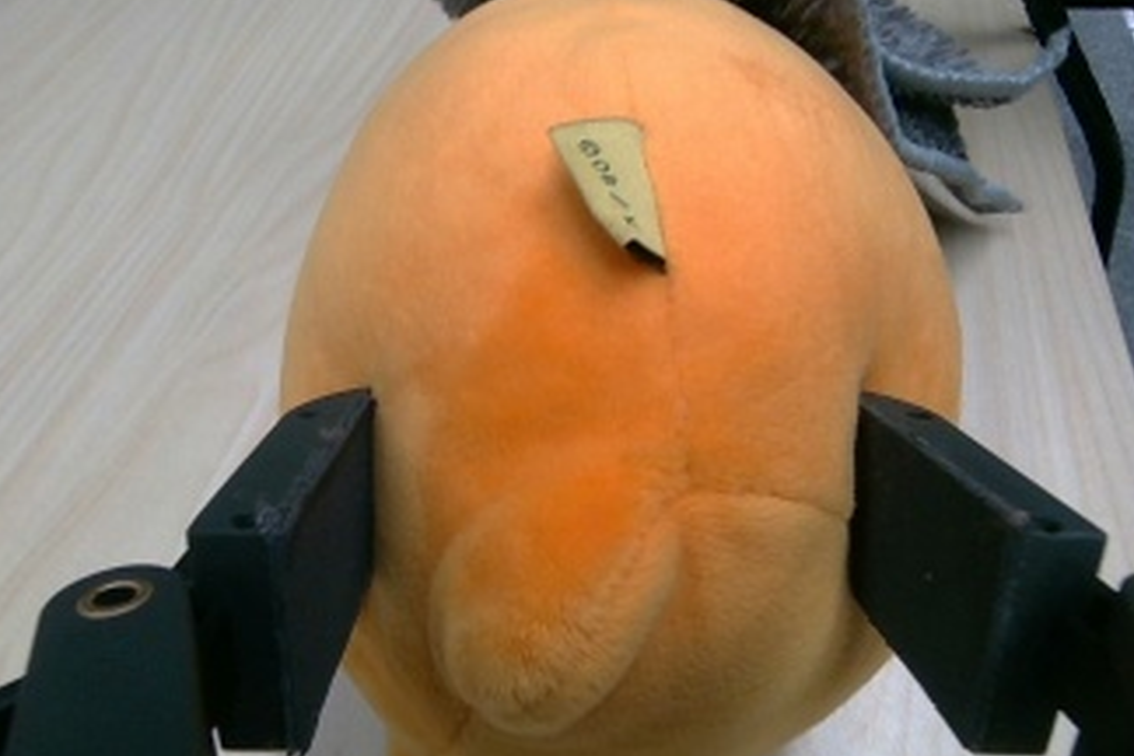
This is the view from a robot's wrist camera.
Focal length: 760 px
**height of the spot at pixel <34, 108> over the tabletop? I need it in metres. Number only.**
0.000

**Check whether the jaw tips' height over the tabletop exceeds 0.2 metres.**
No.

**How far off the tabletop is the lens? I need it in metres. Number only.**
0.164

